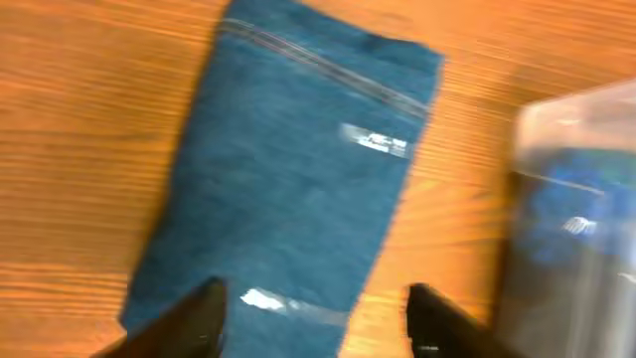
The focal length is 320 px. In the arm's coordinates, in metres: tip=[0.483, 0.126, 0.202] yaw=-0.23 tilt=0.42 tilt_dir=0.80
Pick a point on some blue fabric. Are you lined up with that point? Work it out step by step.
Blue fabric: pixel (285, 192)
Going straight down, the gripper lands at: (269, 200)
Offset right in the picture ≈ 0.014 m
Offset up in the picture ≈ 0.005 m
Picture right, in the arm's axes = (cos(yaw), sin(yaw)) = (cos(-0.23), sin(-0.23)) = (0.974, -0.228)
Picture up, in the arm's axes = (-sin(yaw), cos(yaw)) = (0.228, 0.974)
Move = offset right × picture right + offset up × picture up = 0.014 × (0.974, -0.228) + 0.005 × (0.228, 0.974) = (0.015, 0.002) m
Goal = tip + move = (0.483, 0.126) + (0.015, 0.002) = (0.498, 0.128) m
Distance to move = √(0.015² + 0.002²) = 0.015 m
Lined up (within 0.02 m)? 0.015 < 0.02, so yes
